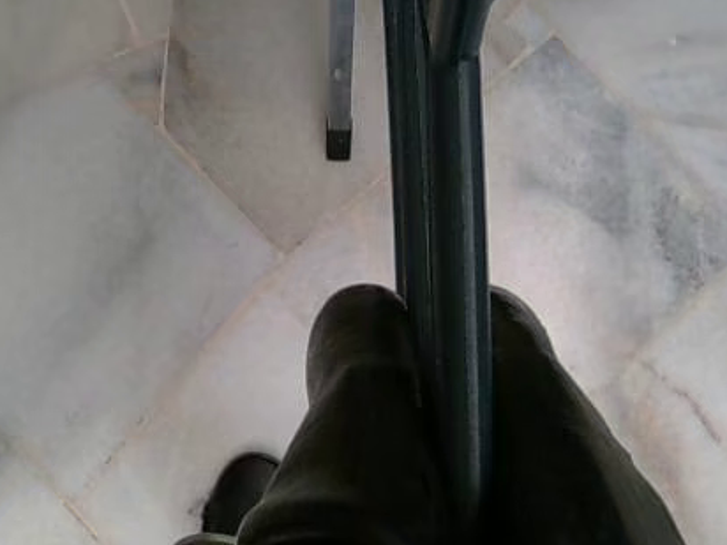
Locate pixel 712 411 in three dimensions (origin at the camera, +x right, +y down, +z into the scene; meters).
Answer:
(0.309, 0.124, 0.664)

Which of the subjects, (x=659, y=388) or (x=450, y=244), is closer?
(x=450, y=244)

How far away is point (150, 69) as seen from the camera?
0.653 metres

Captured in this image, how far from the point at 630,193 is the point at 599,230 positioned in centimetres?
4.7

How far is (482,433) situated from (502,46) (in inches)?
26.41

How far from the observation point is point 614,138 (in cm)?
68.4

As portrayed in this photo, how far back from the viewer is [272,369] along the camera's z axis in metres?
0.631

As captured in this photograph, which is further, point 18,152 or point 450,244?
point 18,152

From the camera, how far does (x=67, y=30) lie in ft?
2.138

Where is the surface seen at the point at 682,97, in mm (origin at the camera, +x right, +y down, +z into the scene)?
(299, -165, 694)

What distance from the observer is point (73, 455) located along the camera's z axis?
1.998 feet

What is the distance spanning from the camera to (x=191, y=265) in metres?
0.636

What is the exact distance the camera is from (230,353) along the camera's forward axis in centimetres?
62.9

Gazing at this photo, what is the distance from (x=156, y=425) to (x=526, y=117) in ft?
1.441

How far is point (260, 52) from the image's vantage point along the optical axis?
2.174 feet

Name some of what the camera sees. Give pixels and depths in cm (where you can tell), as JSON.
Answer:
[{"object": "marble floor", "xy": [64, 247], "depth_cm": 62.9}, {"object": "hanger", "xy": [434, 127]}]

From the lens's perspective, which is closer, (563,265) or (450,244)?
(450,244)

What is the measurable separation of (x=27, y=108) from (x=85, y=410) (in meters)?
0.283
